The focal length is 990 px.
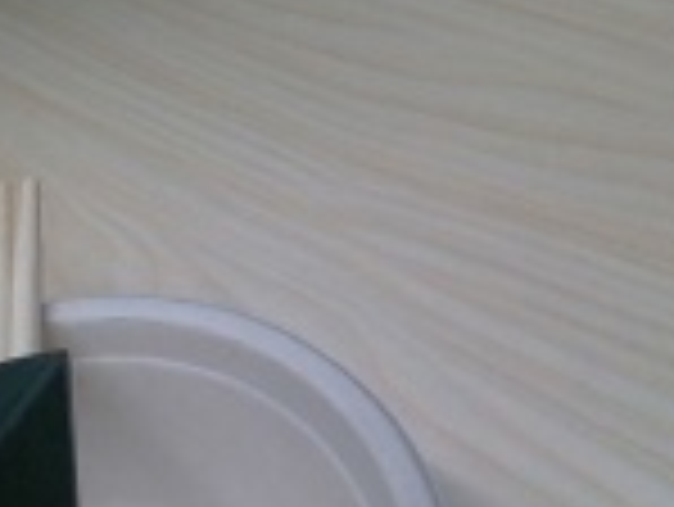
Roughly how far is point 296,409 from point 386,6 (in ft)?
0.64

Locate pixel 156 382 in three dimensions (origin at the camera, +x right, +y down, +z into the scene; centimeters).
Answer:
(-3.5, 2.5, 18.9)

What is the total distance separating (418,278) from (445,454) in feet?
0.17

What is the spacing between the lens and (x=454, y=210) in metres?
0.27

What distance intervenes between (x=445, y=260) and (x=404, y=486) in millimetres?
103

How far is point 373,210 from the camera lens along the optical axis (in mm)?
268

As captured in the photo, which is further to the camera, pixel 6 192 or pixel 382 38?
pixel 382 38

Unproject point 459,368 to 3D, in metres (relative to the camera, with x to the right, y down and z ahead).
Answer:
(0.028, 0.027, 0.228)

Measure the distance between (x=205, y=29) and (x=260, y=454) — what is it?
0.19 m

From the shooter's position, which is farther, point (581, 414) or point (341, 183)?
point (341, 183)

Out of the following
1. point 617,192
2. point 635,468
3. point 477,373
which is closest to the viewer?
point 635,468

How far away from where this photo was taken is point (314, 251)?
260 millimetres

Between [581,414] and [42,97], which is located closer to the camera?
[581,414]

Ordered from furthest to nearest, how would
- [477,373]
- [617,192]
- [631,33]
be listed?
[631,33]
[617,192]
[477,373]

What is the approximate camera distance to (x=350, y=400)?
0.17 metres

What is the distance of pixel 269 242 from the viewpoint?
0.26m

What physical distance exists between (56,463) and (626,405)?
0.15 m

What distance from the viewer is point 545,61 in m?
0.31

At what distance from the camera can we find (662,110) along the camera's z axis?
286mm

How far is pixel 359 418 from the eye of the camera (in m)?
0.17

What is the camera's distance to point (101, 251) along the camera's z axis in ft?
0.88

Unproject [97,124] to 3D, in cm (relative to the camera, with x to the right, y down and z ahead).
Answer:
(-7.4, -3.9, 30.8)

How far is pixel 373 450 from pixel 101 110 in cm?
18.6
